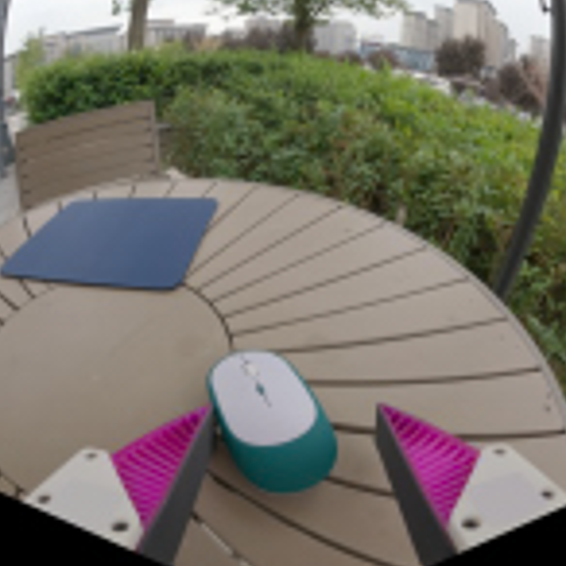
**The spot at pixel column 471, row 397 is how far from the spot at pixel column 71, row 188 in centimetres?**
~104.4 cm.

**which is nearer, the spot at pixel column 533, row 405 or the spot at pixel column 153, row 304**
The spot at pixel column 533, row 405.

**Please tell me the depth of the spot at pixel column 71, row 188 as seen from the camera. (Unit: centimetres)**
~82.7 cm.

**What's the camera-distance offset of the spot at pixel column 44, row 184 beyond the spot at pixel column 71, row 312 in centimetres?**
~50.5 cm.

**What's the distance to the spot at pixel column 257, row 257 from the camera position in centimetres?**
~35.6 cm.

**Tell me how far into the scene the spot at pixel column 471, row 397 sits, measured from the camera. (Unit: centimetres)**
~21.7 cm.

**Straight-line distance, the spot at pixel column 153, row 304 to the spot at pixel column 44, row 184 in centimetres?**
~81.9 cm.

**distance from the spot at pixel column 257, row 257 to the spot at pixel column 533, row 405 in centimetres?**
~30.1 cm.

